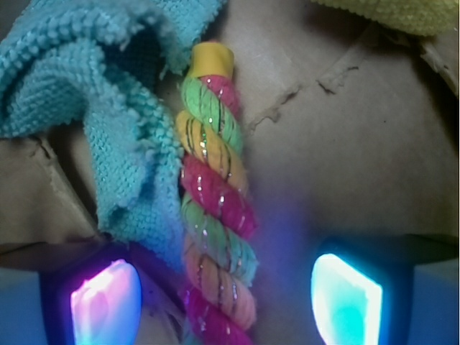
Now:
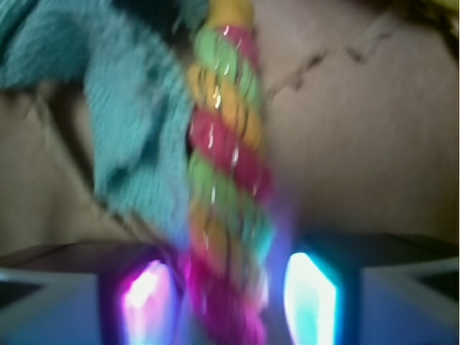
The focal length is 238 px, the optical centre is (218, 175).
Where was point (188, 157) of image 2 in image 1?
[181, 196]
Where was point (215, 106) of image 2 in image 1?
[203, 152]
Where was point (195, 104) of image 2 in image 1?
[185, 150]
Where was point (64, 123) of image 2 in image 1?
[65, 159]
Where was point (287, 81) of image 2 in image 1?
[266, 114]
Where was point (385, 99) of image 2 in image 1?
[353, 126]
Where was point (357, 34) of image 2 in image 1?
[328, 68]
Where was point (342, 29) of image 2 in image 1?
[314, 64]
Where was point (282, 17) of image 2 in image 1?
[260, 55]
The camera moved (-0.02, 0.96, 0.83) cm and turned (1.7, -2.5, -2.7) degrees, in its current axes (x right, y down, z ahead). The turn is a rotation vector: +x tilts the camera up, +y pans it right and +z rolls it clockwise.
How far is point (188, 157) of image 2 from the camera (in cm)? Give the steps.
Match in image 1: (181, 196)
Lens distortion: small
With the camera's turn undone = (181, 196) rotated by (-1.7, 2.5, 2.7) degrees = (190, 201)
Shift in y = 201 - 157 = 44 px
Pixels from centre = 201 - 175 = 26 px
Depth = (focal length * move down - pixels from centre * move ahead) / shift = (238 * 0.96 - 26 * 0.83) / 44 = (228.48 - 21.58) / 44 = 206.9 / 44 = 4.7 cm
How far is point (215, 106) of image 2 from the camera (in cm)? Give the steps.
Match in image 1: (203, 152)
Lens distortion: small
With the camera's turn undone = (203, 152) rotated by (-1.7, 2.5, 2.7) degrees = (214, 159)
Shift in y = 159 - 106 = 53 px
Pixels from centre = 159 - 175 = -16 px
Depth = (focal length * move down - pixels from centre * move ahead) / shift = (238 * 0.96 - (-16) * 0.83) / 53 = (228.48 - (-13.28)) / 53 = 241.76 / 53 = 4.6 cm
